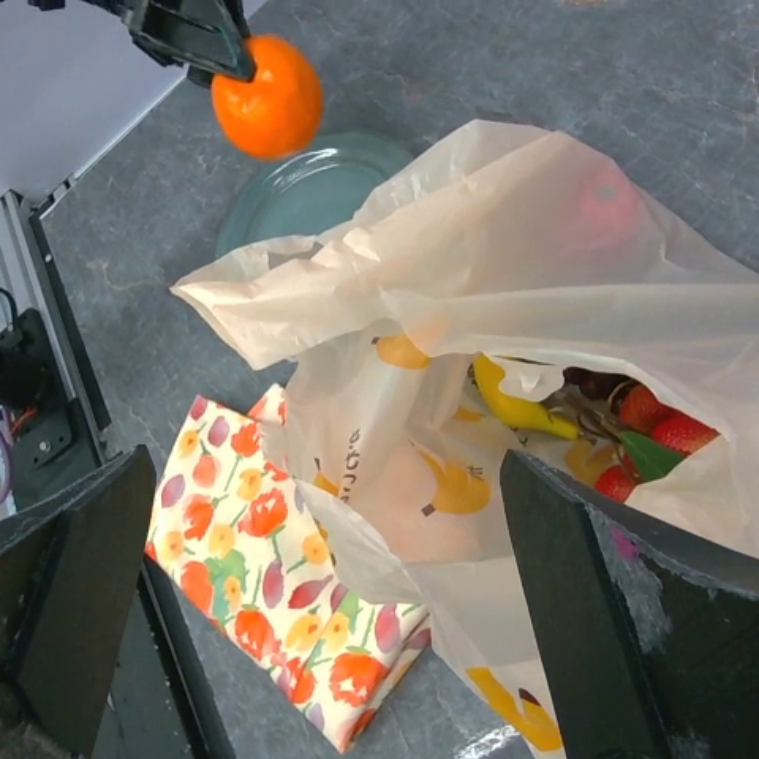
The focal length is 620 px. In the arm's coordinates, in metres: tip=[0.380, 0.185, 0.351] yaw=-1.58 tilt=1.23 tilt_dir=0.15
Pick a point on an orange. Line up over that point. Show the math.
Orange: at (269, 117)
Spot straight below the gripper: (520, 547)
Error right in the image ≈ -0.119 m
Error up in the image ≈ 0.285 m
Image right, in the arm's axes = (cos(yaw), sin(yaw)) = (cos(-1.58), sin(-1.58)) = (-0.009, -1.000)
Image up, in the arm's axes = (-sin(yaw), cos(yaw)) = (1.000, -0.009)
Move = error right × image right + error up × image up = -0.119 × (-0.009, -1.000) + 0.285 × (1.000, -0.009) = (0.286, 0.116) m
New position = tip + move = (0.380, 0.185) + (0.286, 0.116) = (0.666, 0.301) m
Length of the move = √(0.286² + 0.116²) = 0.309 m
Lined up already (within 0.02 m)? 0.309 ≥ 0.02, so no
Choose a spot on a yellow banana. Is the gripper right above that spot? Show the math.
Yellow banana: at (522, 415)
Spot straight below the gripper: (520, 547)
Error right in the image ≈ 0.015 m
Error up in the image ≈ 0.086 m
Image right, in the arm's axes = (cos(yaw), sin(yaw)) = (cos(-1.58), sin(-1.58)) = (-0.009, -1.000)
Image up, in the arm's axes = (-sin(yaw), cos(yaw)) = (1.000, -0.009)
Move = error right × image right + error up × image up = 0.015 × (-0.009, -1.000) + 0.086 × (1.000, -0.009) = (0.086, -0.016) m
New position = tip + move = (0.380, 0.185) + (0.086, -0.016) = (0.466, 0.169) m
Length of the move = √(0.086² + (-0.016)²) = 0.087 m
Lined up (within 0.02 m)? 0.087 ≥ 0.02, so no
